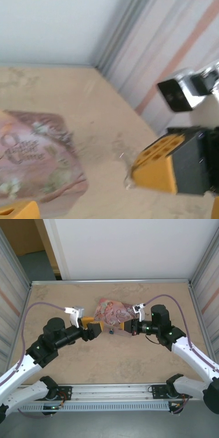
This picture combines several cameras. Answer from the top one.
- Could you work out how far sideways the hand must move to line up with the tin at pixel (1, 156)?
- Left: 18.1 centimeters
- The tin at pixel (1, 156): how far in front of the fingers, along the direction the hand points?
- 21.2 centimeters
